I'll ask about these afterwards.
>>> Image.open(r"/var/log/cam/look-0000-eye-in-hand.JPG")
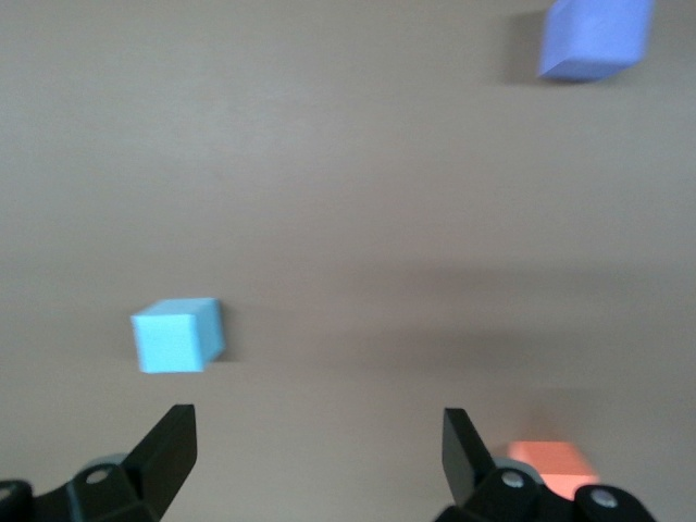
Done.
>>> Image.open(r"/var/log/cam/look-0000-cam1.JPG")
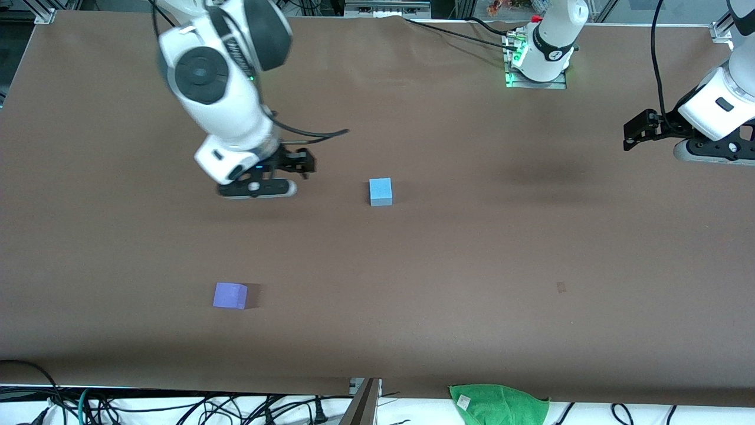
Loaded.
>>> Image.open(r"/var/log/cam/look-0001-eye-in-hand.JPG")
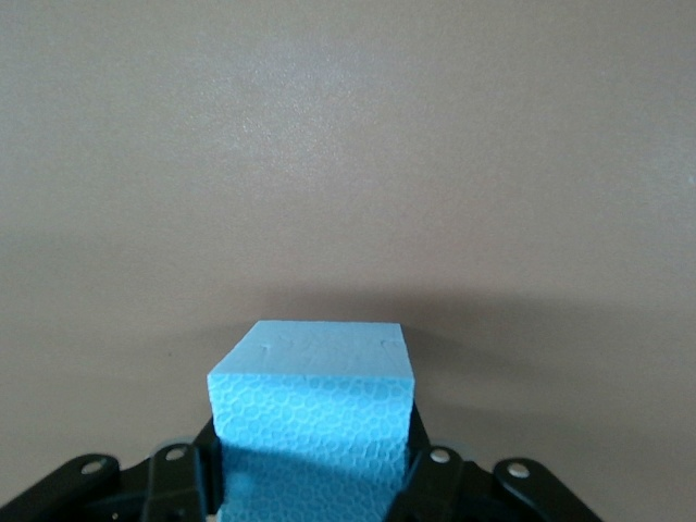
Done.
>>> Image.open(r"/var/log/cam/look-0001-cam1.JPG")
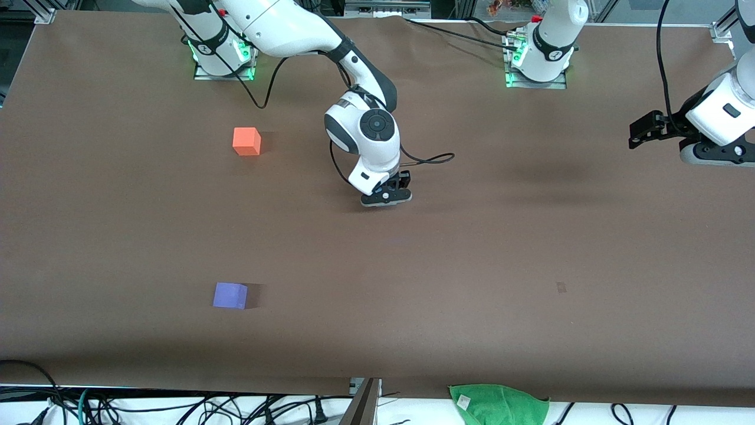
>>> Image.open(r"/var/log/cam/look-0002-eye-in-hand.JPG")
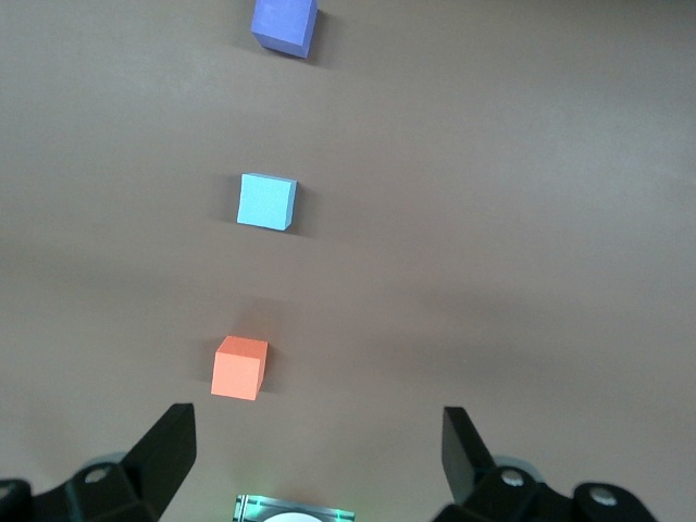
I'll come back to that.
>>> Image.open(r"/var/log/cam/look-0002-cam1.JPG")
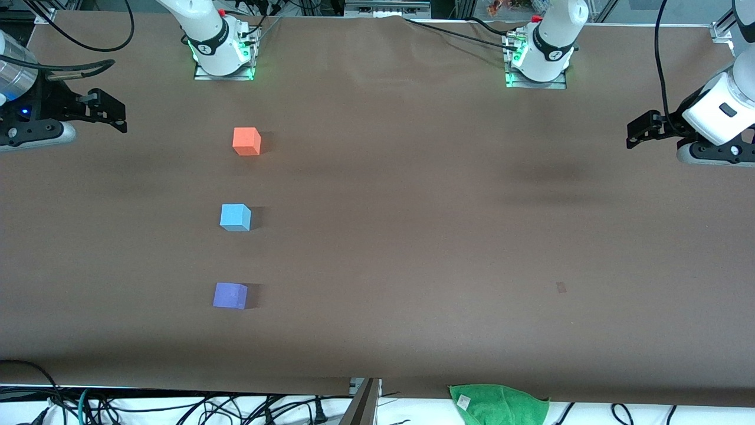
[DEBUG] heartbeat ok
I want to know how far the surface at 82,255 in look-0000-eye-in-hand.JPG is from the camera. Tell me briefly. That's 18.0 inches.
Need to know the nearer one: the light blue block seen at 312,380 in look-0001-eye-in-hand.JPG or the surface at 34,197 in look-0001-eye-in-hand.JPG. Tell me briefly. Should be the light blue block seen at 312,380 in look-0001-eye-in-hand.JPG.
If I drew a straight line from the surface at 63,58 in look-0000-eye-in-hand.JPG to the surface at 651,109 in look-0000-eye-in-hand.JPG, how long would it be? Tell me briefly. Somewhere around 23.0 inches.
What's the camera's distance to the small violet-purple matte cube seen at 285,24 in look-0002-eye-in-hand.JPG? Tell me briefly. Roughly 18.3 inches from the viewpoint.
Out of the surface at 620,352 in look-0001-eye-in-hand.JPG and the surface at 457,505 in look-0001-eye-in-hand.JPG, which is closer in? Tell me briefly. That's the surface at 457,505 in look-0001-eye-in-hand.JPG.
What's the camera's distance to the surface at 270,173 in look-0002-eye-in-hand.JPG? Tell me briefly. Around 22.0 inches.
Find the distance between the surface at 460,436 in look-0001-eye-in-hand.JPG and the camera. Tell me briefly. Looks like 7.0 inches.
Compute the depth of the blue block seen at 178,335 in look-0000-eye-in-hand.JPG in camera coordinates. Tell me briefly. Around 15.8 inches.
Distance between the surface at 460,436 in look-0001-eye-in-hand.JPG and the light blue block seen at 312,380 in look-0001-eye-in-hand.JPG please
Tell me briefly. roughly 3.6 inches
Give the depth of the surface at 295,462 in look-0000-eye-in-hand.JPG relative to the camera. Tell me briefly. 19.5 inches, roughly.
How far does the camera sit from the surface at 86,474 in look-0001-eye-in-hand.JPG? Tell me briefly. About 4.1 inches from the camera.
